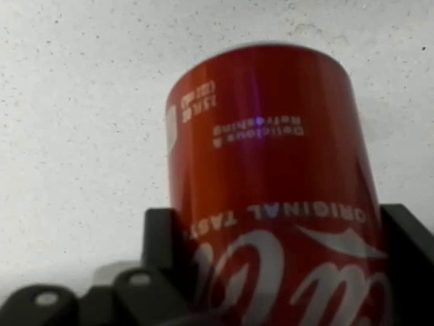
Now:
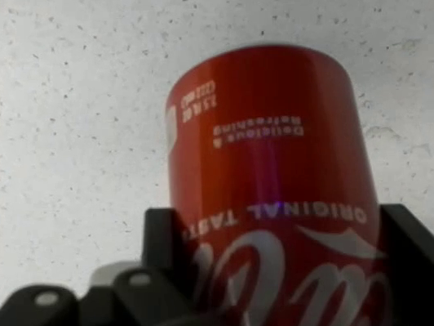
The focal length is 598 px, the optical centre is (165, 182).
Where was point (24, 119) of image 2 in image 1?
[26, 43]
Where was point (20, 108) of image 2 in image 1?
[23, 34]
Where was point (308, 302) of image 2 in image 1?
moved
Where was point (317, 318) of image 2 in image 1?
moved
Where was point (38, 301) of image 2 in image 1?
on the gripper
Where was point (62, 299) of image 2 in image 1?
on the gripper
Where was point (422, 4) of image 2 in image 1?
out of view
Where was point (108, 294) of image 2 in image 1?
on the gripper
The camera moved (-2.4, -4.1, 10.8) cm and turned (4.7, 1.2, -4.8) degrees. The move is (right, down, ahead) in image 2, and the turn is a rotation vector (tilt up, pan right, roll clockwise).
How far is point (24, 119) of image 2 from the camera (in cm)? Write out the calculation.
In image 1: (26, 43)
Lens distortion: small
With the camera's turn undone = (26, 43) rotated by (-4.7, -1.2, 4.8) degrees = (25, 82)
Shift in y = 82 - 119 = -37 px
Pixels from centre = 82 - 182 = -100 px
Depth = (focal length * move down - pixels from centre * move ahead) / shift = (598 * (-4.1) - (-100) * 10.8) / (-37) = (-2451.8 - (-1080)) / (-37) = -1371.8 / (-37) = 37.1 cm
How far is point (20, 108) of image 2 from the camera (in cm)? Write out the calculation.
In image 1: (23, 34)
Lens distortion: small
With the camera's turn undone = (23, 34) rotated by (-4.7, -1.2, 4.8) degrees = (23, 73)
Shift in y = 73 - 108 = -35 px
Pixels from centre = 73 - 182 = -109 px
Depth = (focal length * move down - pixels from centre * move ahead) / shift = (598 * (-4.1) - (-109) * 10.8) / (-35) = (-2451.8 - (-1177.2)) / (-35) = -1274.6 / (-35) = 36.4 cm
